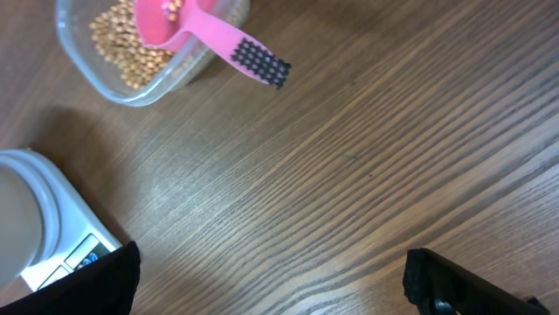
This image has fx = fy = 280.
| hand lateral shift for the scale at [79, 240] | 23.5 centimeters to the left |
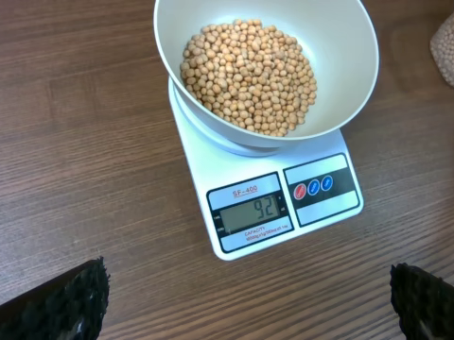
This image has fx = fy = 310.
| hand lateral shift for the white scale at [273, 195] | 1.5 centimeters to the right |
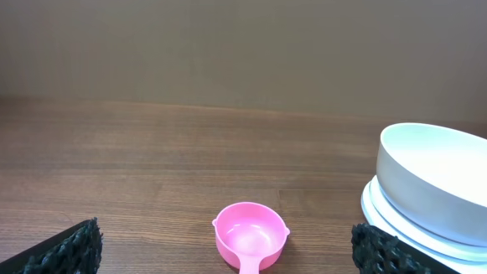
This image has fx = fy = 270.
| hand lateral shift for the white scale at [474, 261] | 23.8 centimeters to the right |
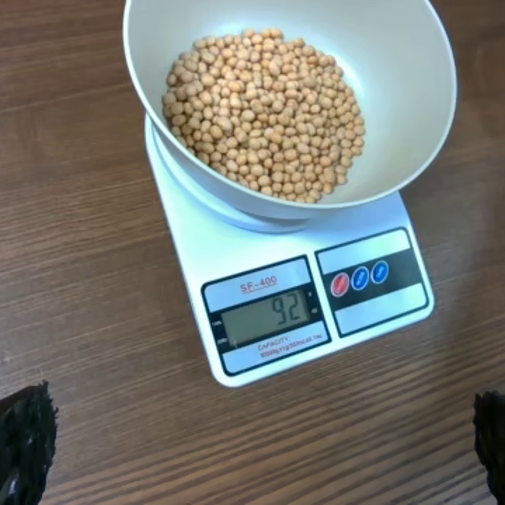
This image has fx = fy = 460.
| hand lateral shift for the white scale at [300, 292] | 1.5 centimeters to the right |
